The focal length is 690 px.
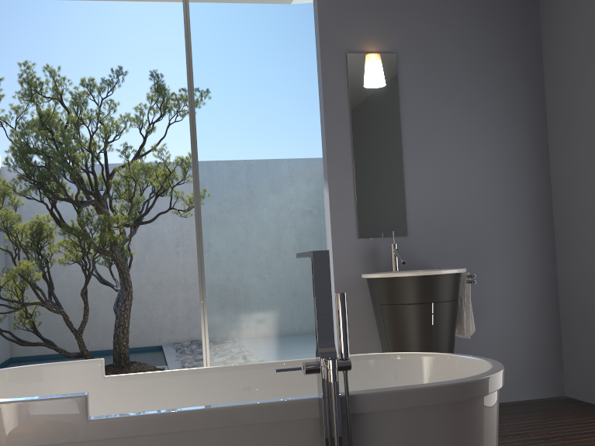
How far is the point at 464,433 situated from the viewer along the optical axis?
224 centimetres

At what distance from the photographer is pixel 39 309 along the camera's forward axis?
32.2ft

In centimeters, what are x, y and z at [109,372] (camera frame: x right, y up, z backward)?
(-195, -156, -703)

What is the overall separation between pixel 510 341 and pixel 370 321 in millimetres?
1054

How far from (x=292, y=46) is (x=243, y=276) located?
163cm

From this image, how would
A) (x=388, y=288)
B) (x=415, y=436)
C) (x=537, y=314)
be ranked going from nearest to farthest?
(x=415, y=436) < (x=388, y=288) < (x=537, y=314)

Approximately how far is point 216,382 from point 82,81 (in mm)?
4853

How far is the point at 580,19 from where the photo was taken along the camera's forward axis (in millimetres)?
4670

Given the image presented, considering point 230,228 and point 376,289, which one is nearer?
point 376,289

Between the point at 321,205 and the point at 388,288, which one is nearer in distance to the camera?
the point at 388,288

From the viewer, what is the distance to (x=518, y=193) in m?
4.98

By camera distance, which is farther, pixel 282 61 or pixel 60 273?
pixel 60 273

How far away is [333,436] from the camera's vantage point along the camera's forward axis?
202 centimetres

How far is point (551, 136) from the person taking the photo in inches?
198

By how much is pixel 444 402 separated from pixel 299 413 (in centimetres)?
48

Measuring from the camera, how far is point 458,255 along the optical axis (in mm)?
4841

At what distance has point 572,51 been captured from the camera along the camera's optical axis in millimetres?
4758

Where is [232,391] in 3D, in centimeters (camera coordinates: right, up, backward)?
(-28, -71, -286)

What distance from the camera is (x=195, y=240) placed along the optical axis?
10373mm

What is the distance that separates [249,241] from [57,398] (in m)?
2.77

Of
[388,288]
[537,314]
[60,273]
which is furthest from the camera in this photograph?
[60,273]

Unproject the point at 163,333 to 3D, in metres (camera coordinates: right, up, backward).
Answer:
(-2.01, -1.65, -10.16)

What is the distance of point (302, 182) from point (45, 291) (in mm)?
6412
